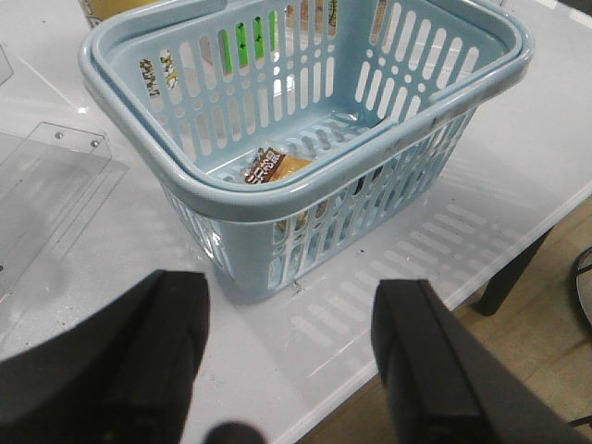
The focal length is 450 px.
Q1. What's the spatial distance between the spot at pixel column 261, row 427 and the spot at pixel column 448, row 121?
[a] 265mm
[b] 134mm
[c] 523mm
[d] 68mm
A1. a

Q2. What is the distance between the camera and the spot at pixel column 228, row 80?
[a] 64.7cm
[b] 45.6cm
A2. b

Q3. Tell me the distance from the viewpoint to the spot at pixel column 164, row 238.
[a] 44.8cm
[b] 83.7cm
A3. a

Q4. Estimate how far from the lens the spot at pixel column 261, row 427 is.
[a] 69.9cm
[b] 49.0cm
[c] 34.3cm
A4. c

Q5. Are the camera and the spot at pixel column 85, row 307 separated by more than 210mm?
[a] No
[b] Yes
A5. b

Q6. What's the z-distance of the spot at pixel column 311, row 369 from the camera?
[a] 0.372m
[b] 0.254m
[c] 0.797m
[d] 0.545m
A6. a

